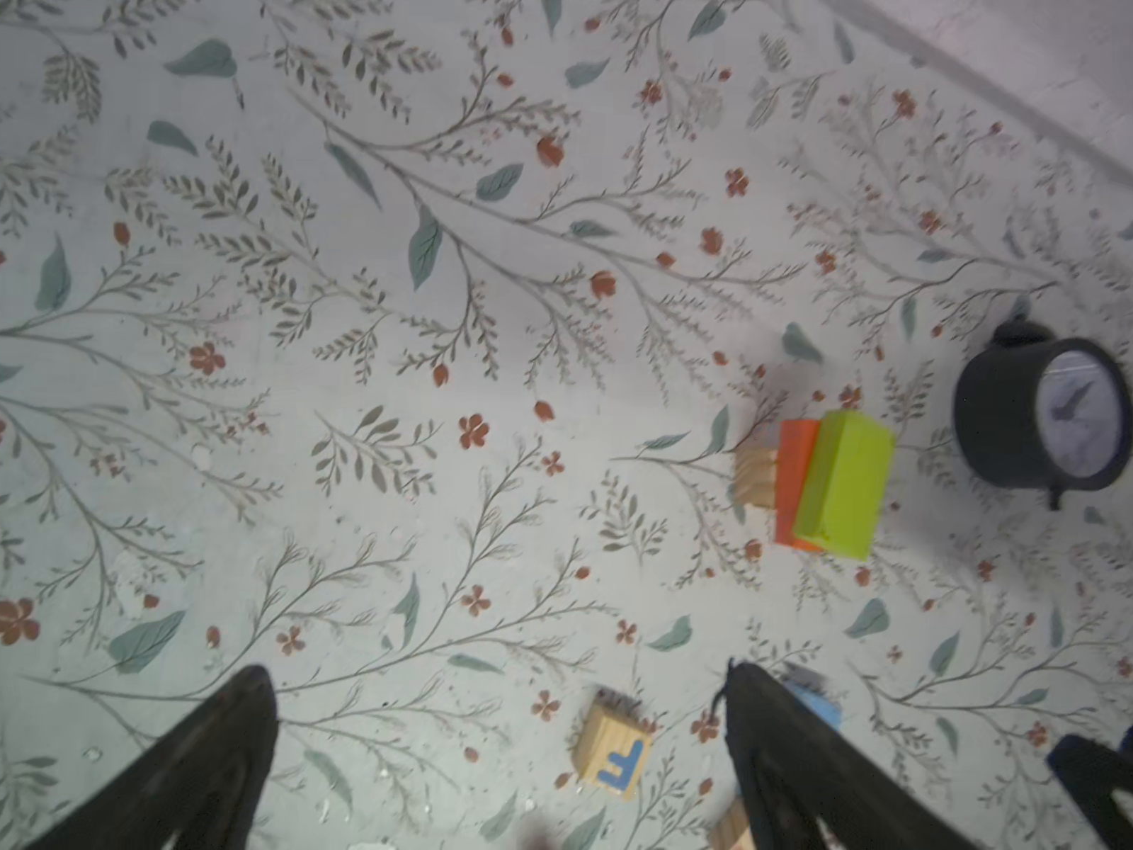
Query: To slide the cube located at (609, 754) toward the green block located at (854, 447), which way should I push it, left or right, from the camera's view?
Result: right
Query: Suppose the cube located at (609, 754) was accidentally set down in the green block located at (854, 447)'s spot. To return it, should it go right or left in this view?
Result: left
